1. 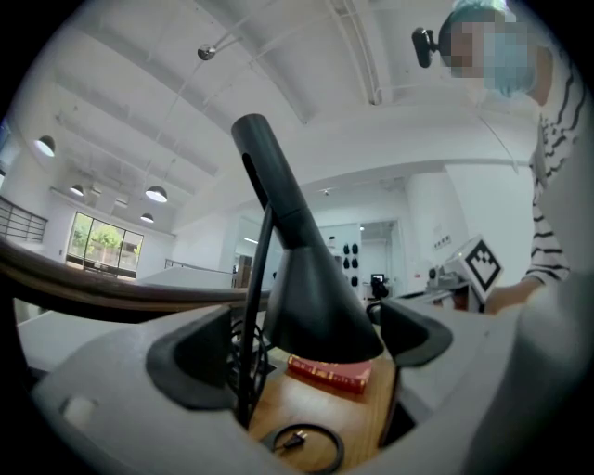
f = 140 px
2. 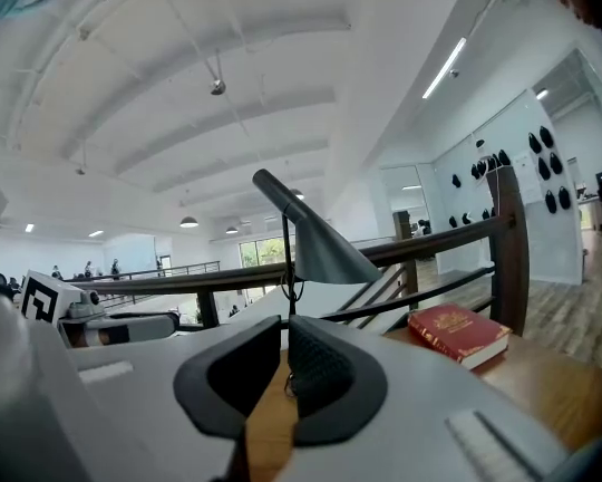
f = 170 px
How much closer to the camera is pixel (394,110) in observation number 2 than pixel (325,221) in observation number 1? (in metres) 2.42 metres
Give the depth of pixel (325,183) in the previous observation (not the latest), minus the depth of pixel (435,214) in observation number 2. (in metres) -1.41 metres
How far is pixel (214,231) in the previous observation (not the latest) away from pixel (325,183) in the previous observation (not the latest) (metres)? 2.91 metres
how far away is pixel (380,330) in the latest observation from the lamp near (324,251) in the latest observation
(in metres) 2.25 metres
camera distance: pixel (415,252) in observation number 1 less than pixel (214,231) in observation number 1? yes
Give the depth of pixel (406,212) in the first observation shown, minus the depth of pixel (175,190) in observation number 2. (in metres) -1.67 metres
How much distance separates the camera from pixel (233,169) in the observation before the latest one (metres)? 3.11 metres
